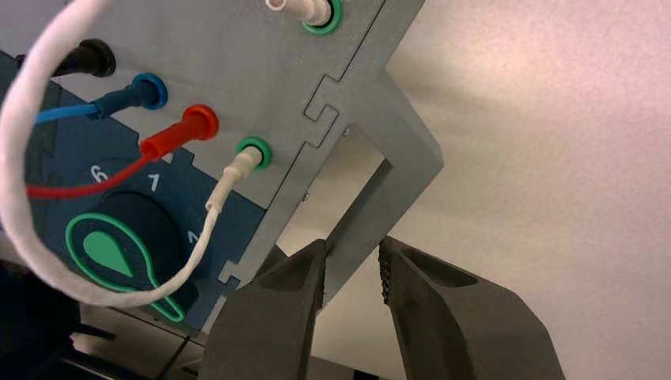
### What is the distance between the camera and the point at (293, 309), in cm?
Around 7.7 centimeters.

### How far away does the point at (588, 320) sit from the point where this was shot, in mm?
Around 241 millimeters.

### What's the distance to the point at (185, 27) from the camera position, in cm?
Around 11.6 centimeters.

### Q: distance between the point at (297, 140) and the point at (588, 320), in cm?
Around 25.5 centimeters.

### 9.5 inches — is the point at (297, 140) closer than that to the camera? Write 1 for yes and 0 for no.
1

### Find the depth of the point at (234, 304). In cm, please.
Around 7.8 centimeters.

